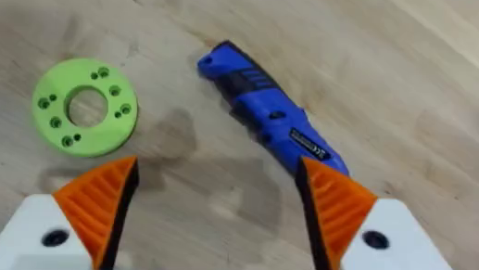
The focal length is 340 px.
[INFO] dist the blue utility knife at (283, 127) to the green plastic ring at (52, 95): 21.6 cm
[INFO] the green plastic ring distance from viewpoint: 30.2 cm
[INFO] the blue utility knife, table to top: 4.6 cm
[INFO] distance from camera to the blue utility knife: 33.0 cm
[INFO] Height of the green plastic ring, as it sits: 1.8 cm
